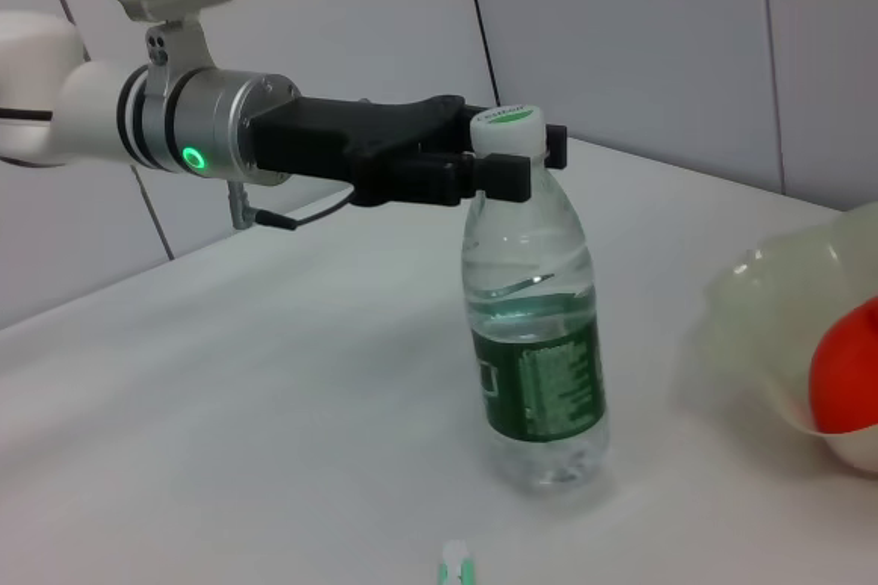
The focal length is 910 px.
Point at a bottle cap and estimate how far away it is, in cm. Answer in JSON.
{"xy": [513, 129], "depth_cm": 37.4}
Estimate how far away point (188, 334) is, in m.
0.736
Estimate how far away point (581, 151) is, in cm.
87.7
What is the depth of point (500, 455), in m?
0.460
